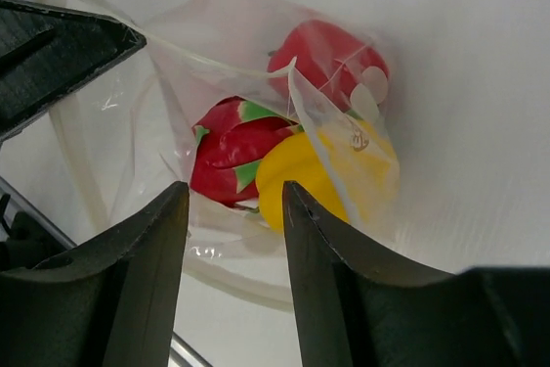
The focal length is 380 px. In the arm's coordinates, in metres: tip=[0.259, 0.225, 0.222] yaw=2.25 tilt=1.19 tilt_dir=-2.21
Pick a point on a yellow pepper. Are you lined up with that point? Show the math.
Yellow pepper: pixel (364, 161)
Spot straight below the gripper: (368, 210)
Gap right in the picture: about 0.022 m
Gap up in the picture: about 0.026 m
Picture right, in the arm's axes = (cos(yaw), sin(yaw)) = (cos(2.25), sin(2.25)) = (-0.628, 0.778)
Picture up, in the arm's axes = (-sin(yaw), cos(yaw)) = (-0.778, -0.628)
Move = gap right * picture right + gap up * picture up = 0.022 * (-0.628, 0.778) + 0.026 * (-0.778, -0.628) = (-0.034, 0.001) m
New position = tip + move = (0.259, 0.225) + (-0.034, 0.001) = (0.225, 0.226) m
Distance to move = sqrt((-0.034)^2 + 0.001^2) = 0.034 m
Lined up (within 0.02 m)? 0.034 >= 0.02, so no
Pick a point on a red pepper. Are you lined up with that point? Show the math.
Red pepper: pixel (238, 131)
Spot straight below the gripper: (368, 210)
Gap right in the picture: about -0.066 m
Gap up in the picture: about 0.054 m
Picture right, in the arm's axes = (cos(yaw), sin(yaw)) = (cos(2.25), sin(2.25)) = (-0.628, 0.778)
Picture up, in the arm's axes = (-sin(yaw), cos(yaw)) = (-0.778, -0.628)
Move = gap right * picture right + gap up * picture up = -0.066 * (-0.628, 0.778) + 0.054 * (-0.778, -0.628) = (-0.001, -0.085) m
New position = tip + move = (0.259, 0.225) + (-0.001, -0.085) = (0.258, 0.140) m
Distance to move = sqrt((-0.001)^2 + (-0.085)^2) = 0.085 m
Lined up (within 0.02 m)? 0.085 >= 0.02, so no
